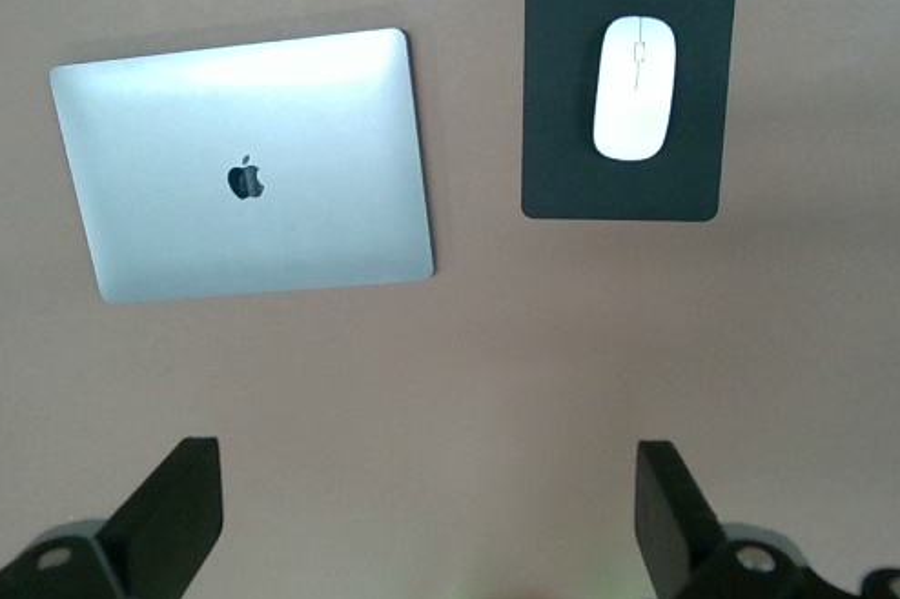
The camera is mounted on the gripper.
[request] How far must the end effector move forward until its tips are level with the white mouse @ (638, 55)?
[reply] 39.4 cm
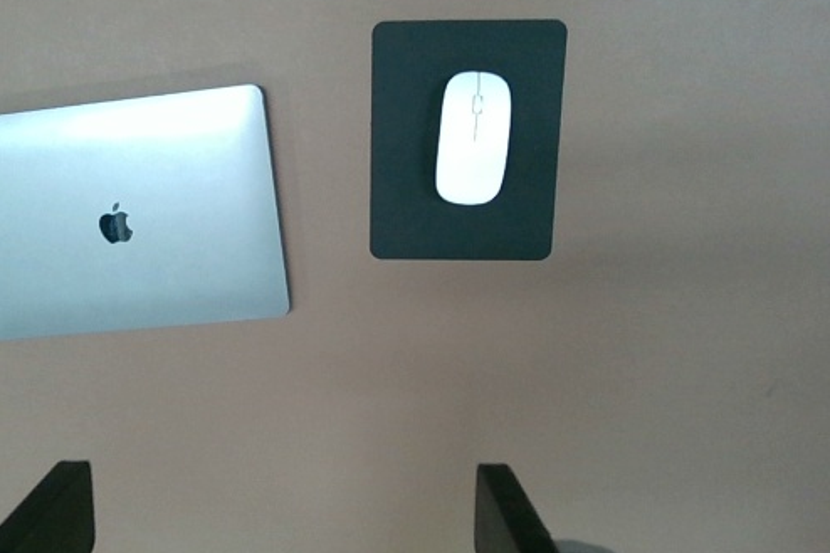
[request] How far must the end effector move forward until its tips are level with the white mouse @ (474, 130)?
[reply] 39.7 cm
